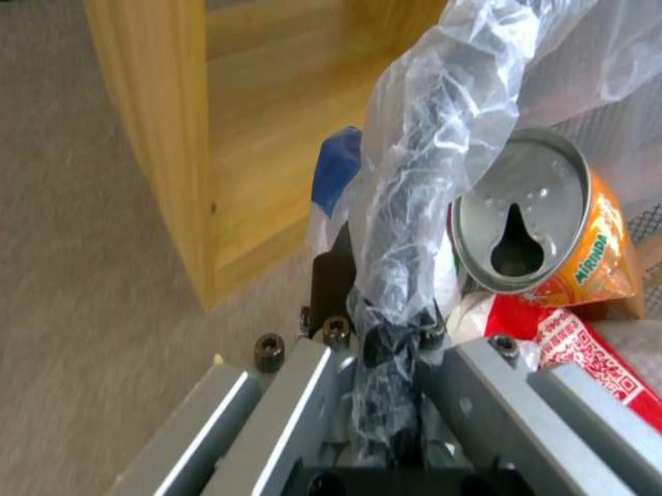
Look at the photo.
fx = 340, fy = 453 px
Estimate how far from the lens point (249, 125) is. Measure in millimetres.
553 millimetres
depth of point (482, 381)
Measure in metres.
0.081 metres
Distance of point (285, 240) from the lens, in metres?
0.523 metres
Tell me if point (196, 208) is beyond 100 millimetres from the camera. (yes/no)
yes
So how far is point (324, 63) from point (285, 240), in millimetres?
314 millimetres
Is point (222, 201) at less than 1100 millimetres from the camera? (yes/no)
yes
